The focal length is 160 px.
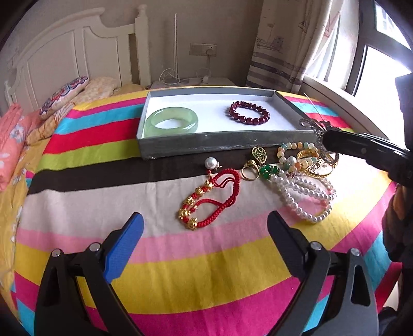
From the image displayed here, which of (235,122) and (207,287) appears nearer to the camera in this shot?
(207,287)

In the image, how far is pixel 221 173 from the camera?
0.16m

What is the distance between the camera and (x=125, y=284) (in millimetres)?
91

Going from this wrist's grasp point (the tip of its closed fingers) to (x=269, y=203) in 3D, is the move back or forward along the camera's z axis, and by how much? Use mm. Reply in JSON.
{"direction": "forward", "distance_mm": 23}

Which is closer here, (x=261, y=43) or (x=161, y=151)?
(x=161, y=151)

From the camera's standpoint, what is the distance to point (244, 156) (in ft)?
0.65

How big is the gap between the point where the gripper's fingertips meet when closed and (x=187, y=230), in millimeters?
24

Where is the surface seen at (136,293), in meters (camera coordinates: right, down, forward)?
(-0.054, 0.097, 0.088)

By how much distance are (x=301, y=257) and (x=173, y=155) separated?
167 millimetres

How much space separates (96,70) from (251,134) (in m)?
1.10

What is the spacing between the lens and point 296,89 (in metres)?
0.54

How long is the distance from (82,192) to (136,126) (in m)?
0.14

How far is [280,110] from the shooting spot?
0.30m

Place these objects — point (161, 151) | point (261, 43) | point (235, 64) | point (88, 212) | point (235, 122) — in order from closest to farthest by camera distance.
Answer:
point (88, 212)
point (161, 151)
point (235, 122)
point (261, 43)
point (235, 64)

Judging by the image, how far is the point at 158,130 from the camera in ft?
0.64

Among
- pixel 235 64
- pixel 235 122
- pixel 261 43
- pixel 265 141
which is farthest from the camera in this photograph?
pixel 235 64

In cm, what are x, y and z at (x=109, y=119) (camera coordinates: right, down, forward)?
(-18.6, -9.8, 25.6)

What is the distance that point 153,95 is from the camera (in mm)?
276

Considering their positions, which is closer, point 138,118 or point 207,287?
point 207,287

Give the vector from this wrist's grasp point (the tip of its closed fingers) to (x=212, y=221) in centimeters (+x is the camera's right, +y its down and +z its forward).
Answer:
(0.6, 1.2, 0.7)

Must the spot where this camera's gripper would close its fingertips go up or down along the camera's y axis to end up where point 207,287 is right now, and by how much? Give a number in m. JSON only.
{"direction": "down", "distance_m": 0.055}

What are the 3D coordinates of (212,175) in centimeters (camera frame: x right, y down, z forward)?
(0.7, 0.5, 17.5)

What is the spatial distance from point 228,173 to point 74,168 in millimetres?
210

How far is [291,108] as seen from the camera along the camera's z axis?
280 mm

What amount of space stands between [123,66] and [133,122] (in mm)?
857

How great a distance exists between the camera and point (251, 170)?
0.597ft
